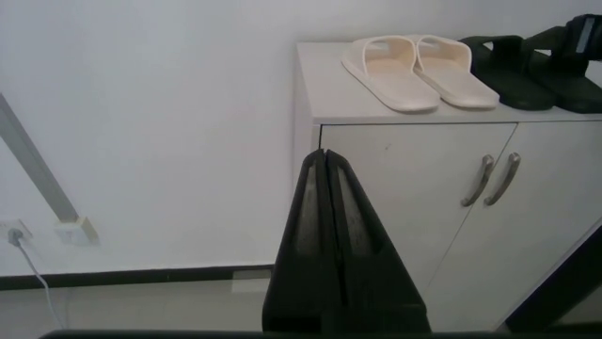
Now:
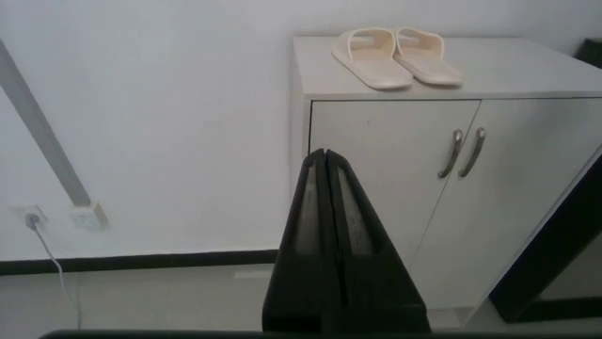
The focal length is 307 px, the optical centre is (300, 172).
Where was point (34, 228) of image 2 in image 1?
[17, 244]
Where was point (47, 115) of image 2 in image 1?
[25, 126]
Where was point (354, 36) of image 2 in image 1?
[368, 44]
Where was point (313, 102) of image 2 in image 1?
[323, 126]
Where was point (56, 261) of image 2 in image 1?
[41, 277]
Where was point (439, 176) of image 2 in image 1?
[463, 204]
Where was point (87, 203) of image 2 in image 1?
[75, 219]
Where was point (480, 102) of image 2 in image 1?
[516, 125]
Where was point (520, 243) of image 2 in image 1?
[545, 270]
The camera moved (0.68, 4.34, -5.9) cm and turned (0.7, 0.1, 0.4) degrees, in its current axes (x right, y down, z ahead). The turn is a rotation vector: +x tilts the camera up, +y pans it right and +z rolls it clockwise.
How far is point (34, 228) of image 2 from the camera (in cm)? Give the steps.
In image 1: (17, 244)
Lens distortion: small
With the camera's turn undone = (17, 244) rotated by (-0.7, -0.1, -0.4) degrees = (16, 250)
Disparity in y = 250 − 228 = 22 px
Pixels from centre = 250 − 172 = 78 px
Depth = (focal length × move down − pixels from centre × move ahead) / disparity = (307 × 4.34 − 78 × (-5.9)) / 22 = (1332.38 − (-460.2)) / 22 = 1792.58 / 22 = 81.5 cm
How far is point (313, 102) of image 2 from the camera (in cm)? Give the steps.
In image 1: (323, 126)
Lens distortion: small
With the camera's turn undone = (323, 126) rotated by (-0.7, -0.1, -0.4) degrees = (322, 130)
Disparity in y = 130 − 102 = 28 px
Pixels from centre = 130 − 172 = -42 px
Depth = (focal length × move down − pixels from centre × move ahead) / disparity = (307 × 4.34 − (-42) × (-5.9)) / 28 = (1332.38 − 247.8) / 28 = 1084.58 / 28 = 38.7 cm
